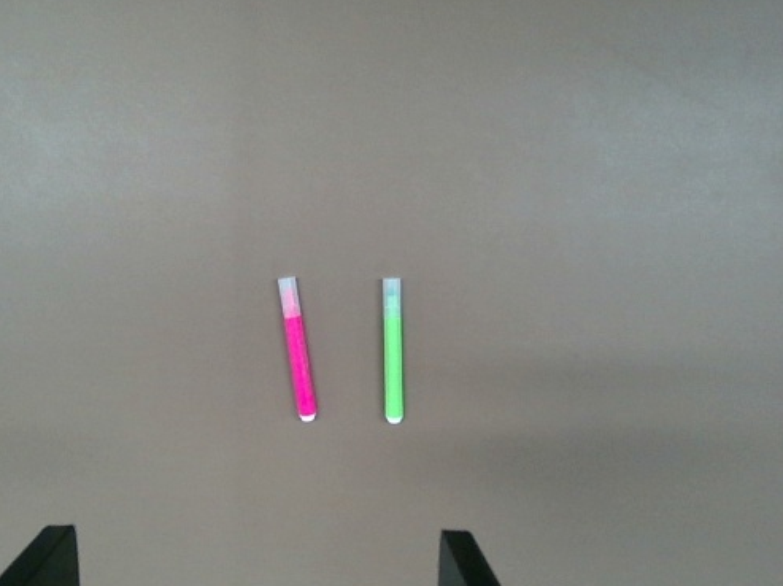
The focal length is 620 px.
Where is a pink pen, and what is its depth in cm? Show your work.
Position in the image: (289, 286)
Endpoints: (286, 278), (308, 421)
Size in the image = √((308 − 286)² + (421 − 278)²) = 145 px
Real size ≈ 13.2 cm
Depth = focal length × real size / size in the image = 620 × 13.2 / 145 = 56.4 cm
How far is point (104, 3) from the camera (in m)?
0.520
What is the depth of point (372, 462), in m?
0.575
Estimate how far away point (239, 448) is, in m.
0.576
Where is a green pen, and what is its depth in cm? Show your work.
Position in the image: (391, 286)
Endpoints: (393, 278), (393, 423)
Size in the image = 423 − 278 = 145 px
Real size ≈ 13.1 cm
Depth = focal length × real size / size in the image = 620 × 13.1 / 145 = 56.0 cm
